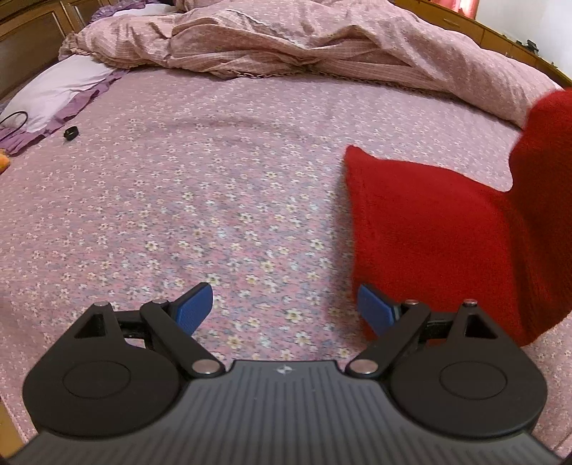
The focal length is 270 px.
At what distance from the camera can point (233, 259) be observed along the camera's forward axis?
0.22 m

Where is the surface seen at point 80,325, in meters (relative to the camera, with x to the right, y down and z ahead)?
(-0.072, 0.035, 0.068)

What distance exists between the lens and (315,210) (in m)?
0.26

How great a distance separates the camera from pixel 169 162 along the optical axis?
303 mm

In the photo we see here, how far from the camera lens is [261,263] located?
0.727ft

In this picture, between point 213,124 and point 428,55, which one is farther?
point 428,55

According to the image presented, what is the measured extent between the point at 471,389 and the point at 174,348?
0.259 ft

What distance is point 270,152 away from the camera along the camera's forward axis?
0.32m

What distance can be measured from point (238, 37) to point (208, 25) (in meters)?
0.07

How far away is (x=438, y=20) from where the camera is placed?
140.9 centimetres

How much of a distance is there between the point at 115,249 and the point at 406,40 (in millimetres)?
635

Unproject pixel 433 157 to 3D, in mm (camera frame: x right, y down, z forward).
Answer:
(224, -101, 354)

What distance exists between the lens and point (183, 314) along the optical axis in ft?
0.34

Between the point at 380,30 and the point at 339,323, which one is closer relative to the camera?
the point at 339,323

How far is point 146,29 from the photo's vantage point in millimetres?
488

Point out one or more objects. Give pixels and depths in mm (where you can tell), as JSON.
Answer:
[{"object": "red knitted garment", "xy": [435, 229]}, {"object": "flowered pink bed sheet", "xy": [214, 186], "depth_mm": 279}, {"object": "crumpled pink quilt", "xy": [286, 39], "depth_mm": 462}]

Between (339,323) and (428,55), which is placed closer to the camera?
(339,323)

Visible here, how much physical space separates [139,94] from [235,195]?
39.3 cm
